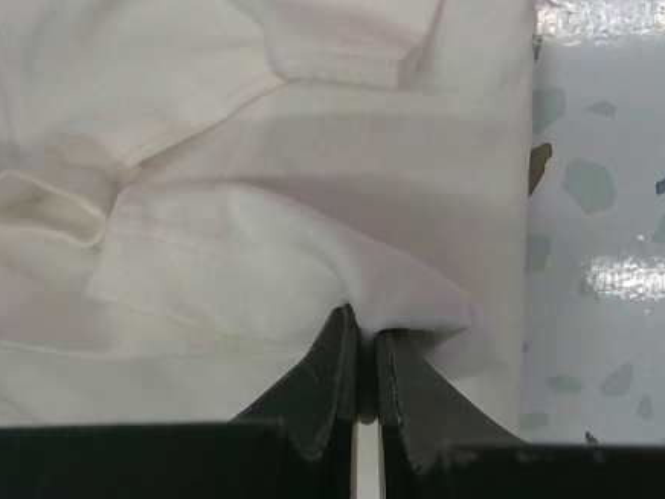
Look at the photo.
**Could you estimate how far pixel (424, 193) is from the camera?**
18.9 cm

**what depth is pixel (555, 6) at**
17.3 cm

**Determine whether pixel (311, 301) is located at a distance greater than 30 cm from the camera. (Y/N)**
N

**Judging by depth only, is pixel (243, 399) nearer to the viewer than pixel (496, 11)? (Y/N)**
N

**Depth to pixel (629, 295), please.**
18.9 cm

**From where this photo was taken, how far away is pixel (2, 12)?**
21.6 cm

